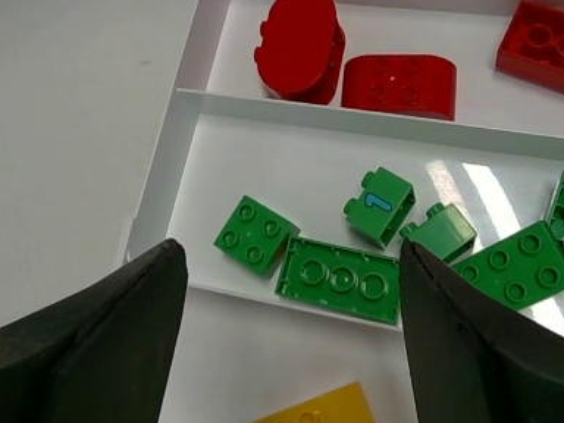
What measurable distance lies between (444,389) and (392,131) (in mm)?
218

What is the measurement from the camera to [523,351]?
78 mm

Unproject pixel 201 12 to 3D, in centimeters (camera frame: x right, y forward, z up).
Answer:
(-4.6, 33.3, 11.6)

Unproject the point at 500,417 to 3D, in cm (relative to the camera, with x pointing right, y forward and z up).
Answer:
(2.8, 7.2, -2.6)

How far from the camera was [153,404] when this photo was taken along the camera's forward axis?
0.126m

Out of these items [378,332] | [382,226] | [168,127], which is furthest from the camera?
[168,127]

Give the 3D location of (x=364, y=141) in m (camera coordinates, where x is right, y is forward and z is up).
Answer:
(0.046, 0.316, 0.039)

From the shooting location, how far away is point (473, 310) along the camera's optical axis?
0.097 m

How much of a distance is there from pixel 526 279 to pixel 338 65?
156 mm

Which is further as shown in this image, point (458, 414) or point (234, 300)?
point (234, 300)

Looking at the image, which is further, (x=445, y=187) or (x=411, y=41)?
(x=411, y=41)

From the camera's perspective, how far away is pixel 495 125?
0.978ft

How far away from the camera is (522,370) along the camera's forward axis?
6.9 cm

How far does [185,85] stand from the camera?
331 millimetres

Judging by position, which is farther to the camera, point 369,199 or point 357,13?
point 357,13

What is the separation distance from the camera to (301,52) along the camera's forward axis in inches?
11.99

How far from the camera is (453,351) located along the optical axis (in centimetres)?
9.5

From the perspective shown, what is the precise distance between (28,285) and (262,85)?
187 mm

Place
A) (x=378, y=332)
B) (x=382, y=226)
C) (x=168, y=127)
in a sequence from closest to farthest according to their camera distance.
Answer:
(x=382, y=226) → (x=378, y=332) → (x=168, y=127)

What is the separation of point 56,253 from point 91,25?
154 mm

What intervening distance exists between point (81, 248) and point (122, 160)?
5.9 centimetres

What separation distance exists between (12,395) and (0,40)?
40.6cm

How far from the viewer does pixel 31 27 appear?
405 mm
